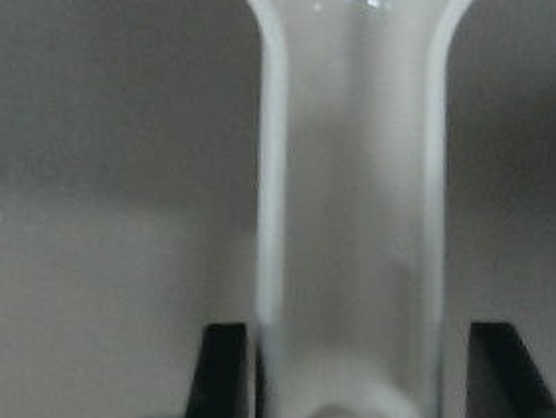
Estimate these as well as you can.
Estimate depth: pixel (234, 191). Use millimeters.
=> About 226mm
Say the depth of pixel (505, 254). Use millimeters.
=> About 231mm
Camera-to-pixel (123, 312) range (millimeters)?
=> About 234mm
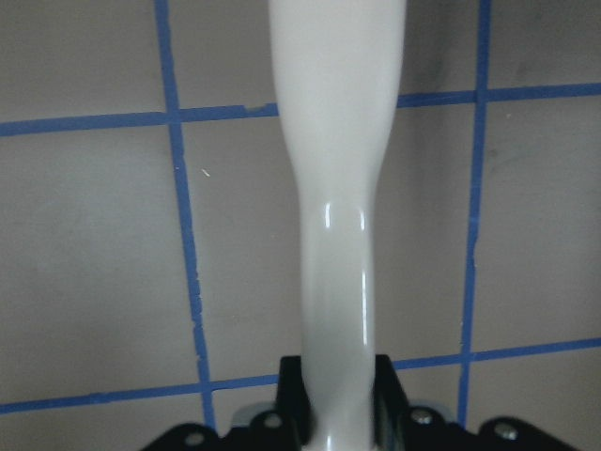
Estimate depth: pixel (147, 432). Use millimeters.
=> About 404mm
Say the depth of pixel (123, 245). Use millimeters.
=> About 355mm
Camera-to-pixel (568, 153) range (millimeters)?
=> About 370mm
